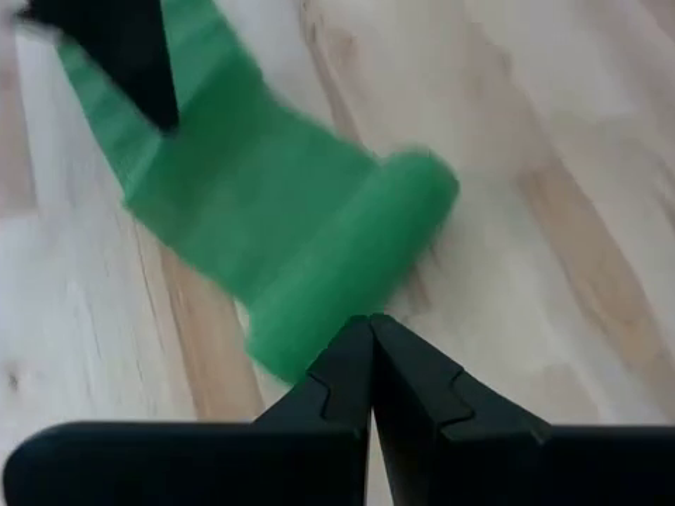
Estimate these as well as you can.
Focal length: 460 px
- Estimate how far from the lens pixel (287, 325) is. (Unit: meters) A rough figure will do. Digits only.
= 0.18
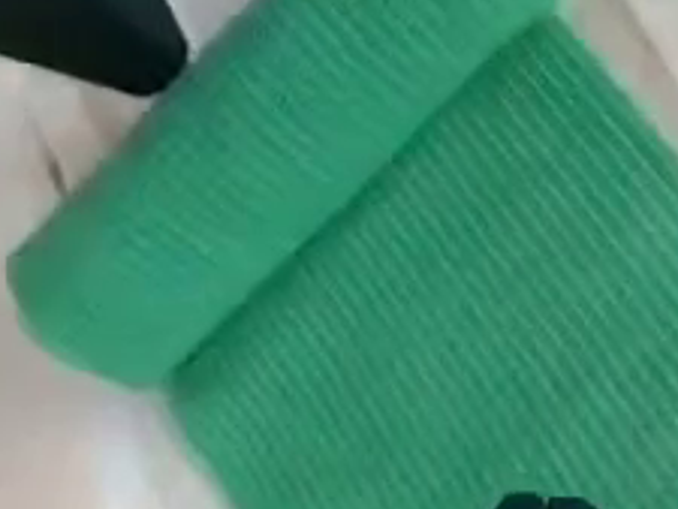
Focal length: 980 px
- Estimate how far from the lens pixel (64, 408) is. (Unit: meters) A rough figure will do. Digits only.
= 0.21
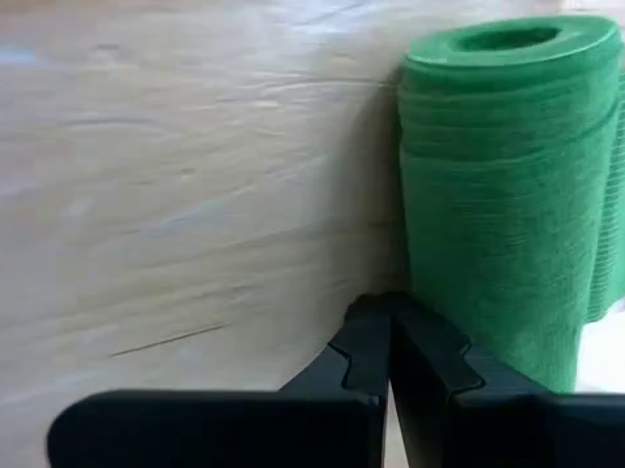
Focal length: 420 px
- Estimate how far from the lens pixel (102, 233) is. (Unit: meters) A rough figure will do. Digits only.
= 0.07
